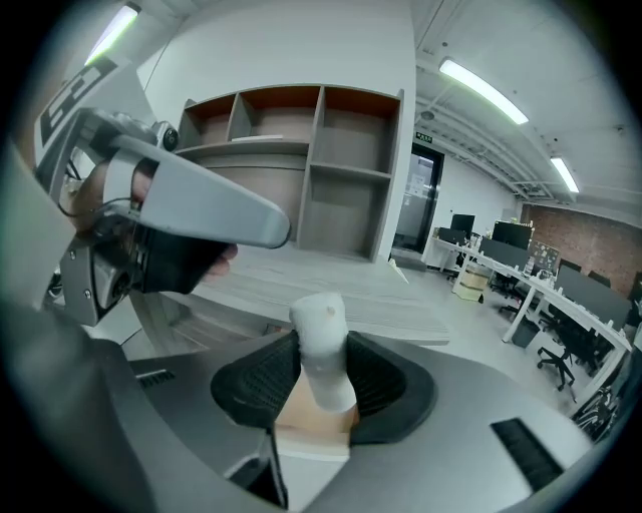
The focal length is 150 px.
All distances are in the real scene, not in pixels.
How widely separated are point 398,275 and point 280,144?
0.548 m

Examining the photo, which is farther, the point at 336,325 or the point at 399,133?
the point at 399,133

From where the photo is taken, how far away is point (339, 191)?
0.542 metres

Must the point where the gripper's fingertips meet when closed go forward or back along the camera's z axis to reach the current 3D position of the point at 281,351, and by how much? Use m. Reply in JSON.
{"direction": "back", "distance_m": 0.027}

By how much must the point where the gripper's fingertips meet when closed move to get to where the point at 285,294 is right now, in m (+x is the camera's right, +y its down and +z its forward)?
(-0.056, 0.009, 0.136)

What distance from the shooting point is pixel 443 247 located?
3076 millimetres

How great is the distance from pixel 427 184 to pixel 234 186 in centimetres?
391.5

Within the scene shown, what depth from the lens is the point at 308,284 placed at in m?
0.289

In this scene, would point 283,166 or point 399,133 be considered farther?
point 283,166

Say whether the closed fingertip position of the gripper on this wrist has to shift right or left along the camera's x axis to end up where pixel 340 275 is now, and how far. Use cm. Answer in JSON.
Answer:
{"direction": "right", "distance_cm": 4.7}

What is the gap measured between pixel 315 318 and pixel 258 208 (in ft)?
0.238

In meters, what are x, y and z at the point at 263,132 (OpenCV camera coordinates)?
(-0.247, -0.508, 0.495)

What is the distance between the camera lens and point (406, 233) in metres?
3.227

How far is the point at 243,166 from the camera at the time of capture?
53.4cm

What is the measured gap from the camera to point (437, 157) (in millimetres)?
2529

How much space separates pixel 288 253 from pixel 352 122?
0.542 m

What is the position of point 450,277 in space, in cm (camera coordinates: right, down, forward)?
(294.6, 47.8, 289.9)

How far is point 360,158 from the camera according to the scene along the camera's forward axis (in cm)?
49.9

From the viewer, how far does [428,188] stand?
2.811 meters

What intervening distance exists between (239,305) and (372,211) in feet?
1.700

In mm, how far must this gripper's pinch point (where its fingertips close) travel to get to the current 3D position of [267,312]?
114

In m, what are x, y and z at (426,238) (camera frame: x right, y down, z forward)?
(2.406, -0.410, 3.140)

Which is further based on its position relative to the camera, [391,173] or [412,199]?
[412,199]

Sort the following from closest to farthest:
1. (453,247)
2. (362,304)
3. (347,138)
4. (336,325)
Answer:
(336,325) → (362,304) → (347,138) → (453,247)

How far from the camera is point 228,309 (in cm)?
18.5

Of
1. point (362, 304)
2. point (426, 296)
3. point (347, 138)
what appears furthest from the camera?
point (426, 296)

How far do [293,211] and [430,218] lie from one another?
3583 millimetres
